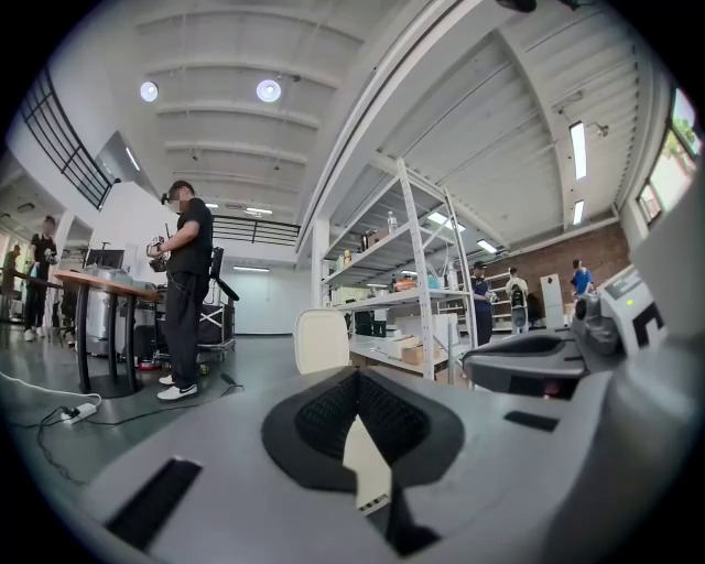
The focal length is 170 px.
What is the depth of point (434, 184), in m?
2.204
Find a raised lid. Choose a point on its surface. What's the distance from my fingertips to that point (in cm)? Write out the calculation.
Where the fingertips would meet: at (366, 359), depth ≈ 11.0 cm
Raised lid: at (321, 340), depth ≈ 53.5 cm
Ahead = object depth - fingertip depth = 53.5 - 11.0 = 42.5 cm
Right of the fingertips ≈ -12.1 cm
Down from the fingertips ≈ 14.2 cm
Distance = √(ahead² + right² + down²) = √(42.5² + (-12.1)² + 14.2²) = 46.4 cm
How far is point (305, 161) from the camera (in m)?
4.267
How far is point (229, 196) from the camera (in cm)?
494.8
